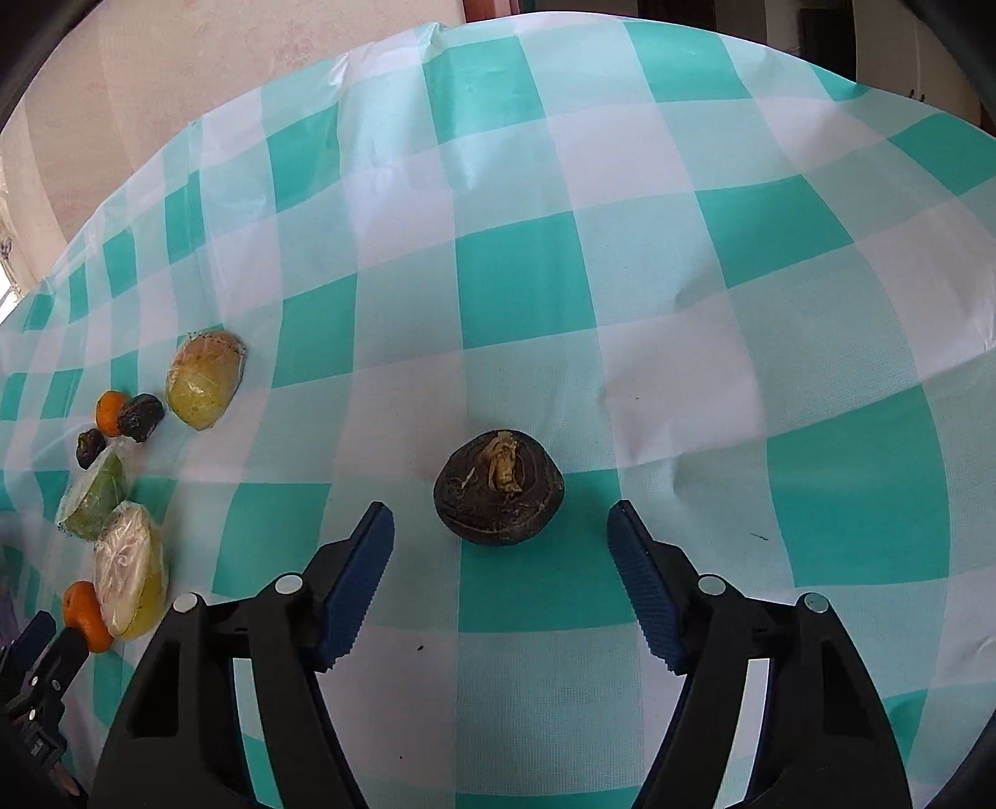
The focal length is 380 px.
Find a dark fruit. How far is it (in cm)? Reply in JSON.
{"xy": [496, 493], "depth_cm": 11.6}
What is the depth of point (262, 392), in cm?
18.6
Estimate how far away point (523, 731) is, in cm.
8.6
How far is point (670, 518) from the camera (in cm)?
12.1
